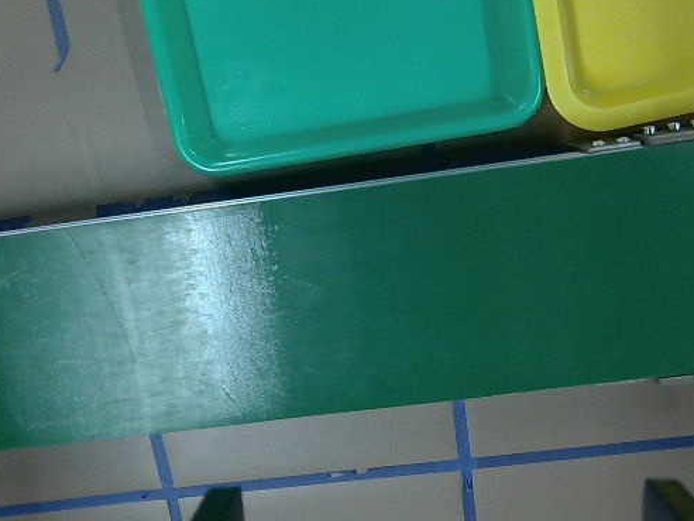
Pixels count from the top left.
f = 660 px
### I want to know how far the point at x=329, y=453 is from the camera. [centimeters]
Roughly 53.0 centimeters

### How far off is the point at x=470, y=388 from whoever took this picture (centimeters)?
Roughly 43.0 centimeters

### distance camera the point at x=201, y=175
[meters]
Roughly 0.484 meters

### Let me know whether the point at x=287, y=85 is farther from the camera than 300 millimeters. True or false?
True

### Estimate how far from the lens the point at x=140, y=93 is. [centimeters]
Roughly 47.5 centimeters

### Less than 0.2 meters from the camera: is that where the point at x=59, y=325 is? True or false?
False

